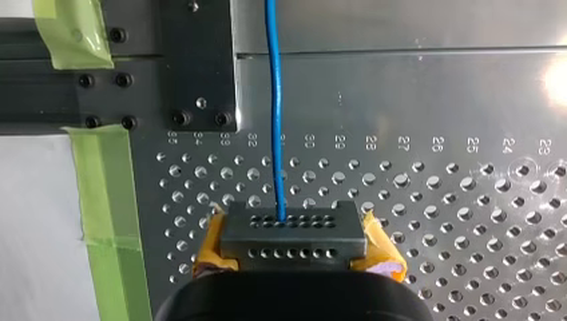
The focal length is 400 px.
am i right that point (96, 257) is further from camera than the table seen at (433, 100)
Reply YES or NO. YES.
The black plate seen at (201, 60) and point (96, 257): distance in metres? Approximately 0.187 m.
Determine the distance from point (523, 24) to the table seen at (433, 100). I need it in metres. Approximately 0.061 m.
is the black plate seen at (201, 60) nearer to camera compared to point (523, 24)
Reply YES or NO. NO.
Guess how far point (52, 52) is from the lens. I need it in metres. Approximately 0.288 m.
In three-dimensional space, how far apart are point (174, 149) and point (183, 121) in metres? Approximately 0.027 m.
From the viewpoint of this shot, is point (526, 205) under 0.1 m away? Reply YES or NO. NO.
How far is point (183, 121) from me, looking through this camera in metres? Approximately 0.273 m.
